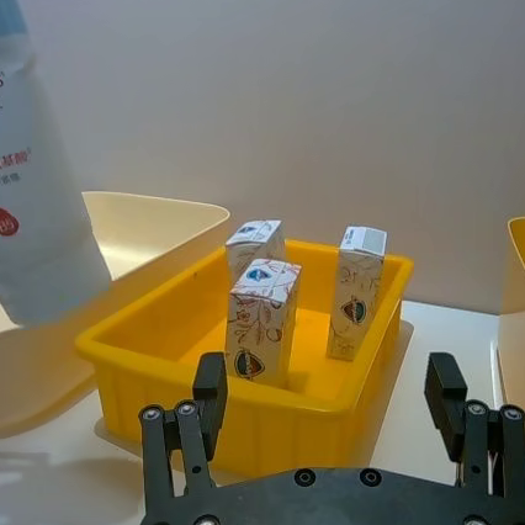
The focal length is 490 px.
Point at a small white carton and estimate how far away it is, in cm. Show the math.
Position in the image: (362, 249)
Endpoints: (348, 359), (365, 228)
Apparent size = sqrt((365 - 348)^2 + (359 - 228)^2) = 132 px
Real size: about 10.9 cm
Distance = focal length * real size / apparent size = 490 * 10.9 / 132 = 40.5 cm
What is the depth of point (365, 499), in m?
0.114
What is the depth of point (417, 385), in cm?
38.7
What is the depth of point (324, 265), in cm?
47.1
